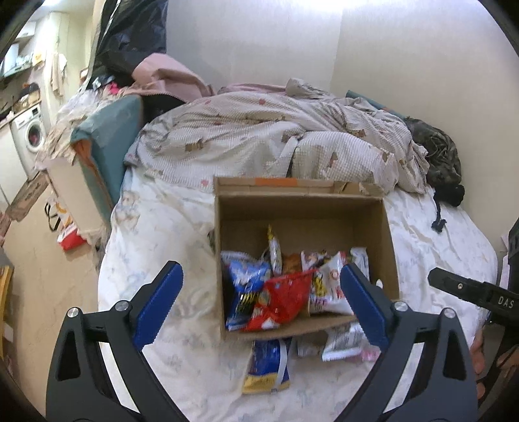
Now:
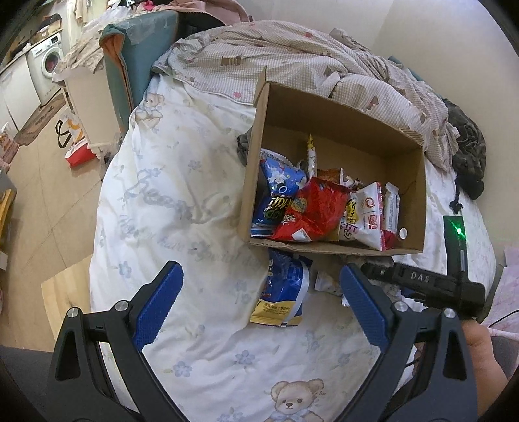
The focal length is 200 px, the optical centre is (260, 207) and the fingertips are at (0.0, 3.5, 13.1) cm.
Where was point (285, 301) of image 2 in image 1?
[269, 373]
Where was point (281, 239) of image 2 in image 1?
[253, 329]
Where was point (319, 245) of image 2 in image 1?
[290, 325]
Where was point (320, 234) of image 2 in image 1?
[287, 320]
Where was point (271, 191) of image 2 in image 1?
[238, 291]
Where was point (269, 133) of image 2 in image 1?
[232, 229]
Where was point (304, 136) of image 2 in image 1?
[266, 224]
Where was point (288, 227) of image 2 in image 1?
[258, 319]
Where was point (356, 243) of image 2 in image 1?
[328, 313]
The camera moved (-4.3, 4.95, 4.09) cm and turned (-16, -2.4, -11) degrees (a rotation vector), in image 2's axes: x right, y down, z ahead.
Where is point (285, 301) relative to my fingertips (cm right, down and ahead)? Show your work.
Match in image 1: (269, 373)
Lens distortion: too large to triangulate
Depth ≈ 20.4 cm
Right of the camera ≈ 2.8 cm
Down from the camera ≈ 10.4 cm
Offset = (right, down, depth) − fingertips = (2.8, 10.4, 20.4) − (0.0, 3.5, 13.1) = (2.8, 6.9, 7.3) cm
If I closed now, would that point be between the fingertips? no
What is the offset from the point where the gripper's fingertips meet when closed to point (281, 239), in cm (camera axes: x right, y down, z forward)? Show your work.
Match in image 1: (253, 329)
Lens distortion: too large to triangulate
Depth ≈ 20.8 cm
Right of the camera = (x − centre x) × depth ÷ focal length = (281 − 260) × 20.8 ÷ 200 = 2.2 cm
Down from the camera = (y − centre y) × depth ÷ focal length = (239 − 207) × 20.8 ÷ 200 = 3.3 cm
Offset = (right, down, depth) − fingertips = (2.2, 3.3, 20.8) − (0.0, 3.5, 13.1) = (2.2, -0.2, 7.7) cm
If I closed now, would that point be between the fingertips? no
